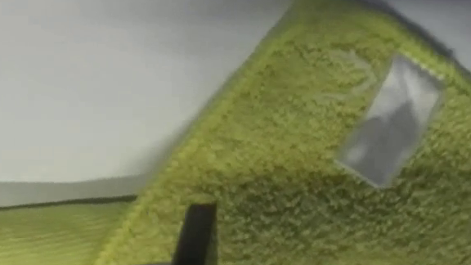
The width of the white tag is 0.8 inches.
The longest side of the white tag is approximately 1.5 inches.
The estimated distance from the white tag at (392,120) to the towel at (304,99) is 1.1 inches.
